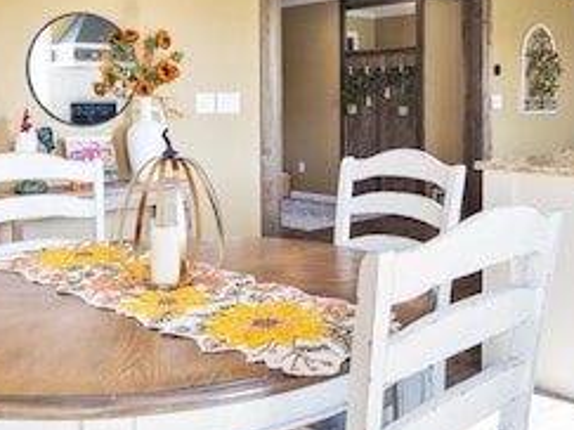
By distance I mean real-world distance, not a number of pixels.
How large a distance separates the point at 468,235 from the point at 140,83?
8.03 ft

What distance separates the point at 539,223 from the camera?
114cm

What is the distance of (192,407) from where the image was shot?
1.12 metres

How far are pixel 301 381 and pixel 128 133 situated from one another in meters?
2.82

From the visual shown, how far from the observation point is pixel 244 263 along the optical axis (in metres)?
1.90

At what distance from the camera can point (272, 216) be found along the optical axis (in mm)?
4538

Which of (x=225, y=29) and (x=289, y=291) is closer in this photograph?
(x=289, y=291)

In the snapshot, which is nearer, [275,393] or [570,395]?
[275,393]

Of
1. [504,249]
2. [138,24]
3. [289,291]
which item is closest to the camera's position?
[504,249]

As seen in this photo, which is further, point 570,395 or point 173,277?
point 570,395

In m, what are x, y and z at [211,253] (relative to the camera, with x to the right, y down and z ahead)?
(-0.20, 0.10, 2.03)

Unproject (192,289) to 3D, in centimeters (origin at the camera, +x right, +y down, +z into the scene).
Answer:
(-20, 16, 166)

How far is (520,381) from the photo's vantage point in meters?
1.24

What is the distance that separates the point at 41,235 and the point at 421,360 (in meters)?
2.98

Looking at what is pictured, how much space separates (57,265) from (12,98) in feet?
6.22

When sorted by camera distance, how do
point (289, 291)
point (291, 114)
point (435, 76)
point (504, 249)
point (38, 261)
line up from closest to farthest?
point (504, 249) < point (289, 291) < point (38, 261) < point (435, 76) < point (291, 114)

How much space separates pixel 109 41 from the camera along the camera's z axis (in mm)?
3605

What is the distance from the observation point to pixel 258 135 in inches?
175

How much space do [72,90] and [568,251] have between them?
2467 millimetres

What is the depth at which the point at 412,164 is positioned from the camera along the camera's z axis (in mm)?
2235

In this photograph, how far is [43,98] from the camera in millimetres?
3594

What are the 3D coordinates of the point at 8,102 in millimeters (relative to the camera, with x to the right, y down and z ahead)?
(-1296, -540, 3498)

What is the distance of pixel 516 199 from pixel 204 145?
190cm
